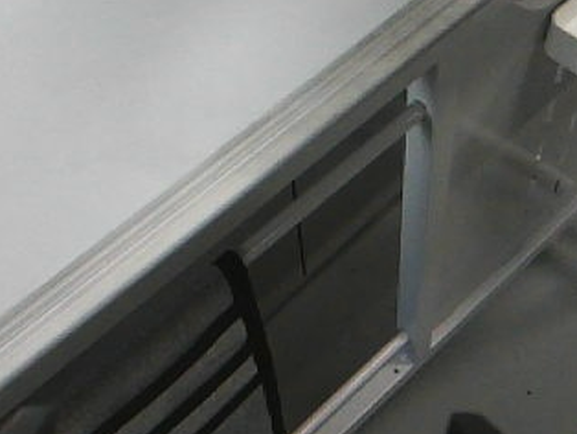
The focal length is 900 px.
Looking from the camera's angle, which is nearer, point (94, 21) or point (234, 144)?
point (94, 21)

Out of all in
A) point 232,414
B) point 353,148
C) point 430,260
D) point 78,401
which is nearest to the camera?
point 78,401

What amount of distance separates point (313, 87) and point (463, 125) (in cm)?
21.7

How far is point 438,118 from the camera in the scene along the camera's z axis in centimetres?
49.1

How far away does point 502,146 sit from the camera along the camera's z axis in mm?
602

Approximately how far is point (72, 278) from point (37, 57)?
0.074m

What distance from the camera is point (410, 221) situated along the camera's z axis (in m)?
0.574

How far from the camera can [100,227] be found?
12.14 inches

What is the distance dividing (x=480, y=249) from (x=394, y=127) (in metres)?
0.251

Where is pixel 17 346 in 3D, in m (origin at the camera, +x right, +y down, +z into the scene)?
(-0.090, 0.043, 0.298)

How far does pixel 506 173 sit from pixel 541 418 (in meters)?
0.571

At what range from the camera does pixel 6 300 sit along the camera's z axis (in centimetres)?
29.5

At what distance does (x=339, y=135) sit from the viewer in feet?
1.213

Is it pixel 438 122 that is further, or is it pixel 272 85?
pixel 438 122

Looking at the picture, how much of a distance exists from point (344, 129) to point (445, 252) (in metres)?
0.293

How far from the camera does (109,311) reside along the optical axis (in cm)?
32.1

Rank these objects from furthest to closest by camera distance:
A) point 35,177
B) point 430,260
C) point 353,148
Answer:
point 430,260 > point 353,148 > point 35,177

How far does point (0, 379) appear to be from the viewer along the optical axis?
295 mm

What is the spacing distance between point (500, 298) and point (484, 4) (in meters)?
0.883

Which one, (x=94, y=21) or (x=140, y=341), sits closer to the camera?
(x=94, y=21)

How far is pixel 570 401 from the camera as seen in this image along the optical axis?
1.128 metres

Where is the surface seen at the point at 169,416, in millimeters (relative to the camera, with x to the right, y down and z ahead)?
(-60, 101, 457)

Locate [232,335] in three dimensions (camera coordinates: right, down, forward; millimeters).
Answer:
(-28, 60, 457)
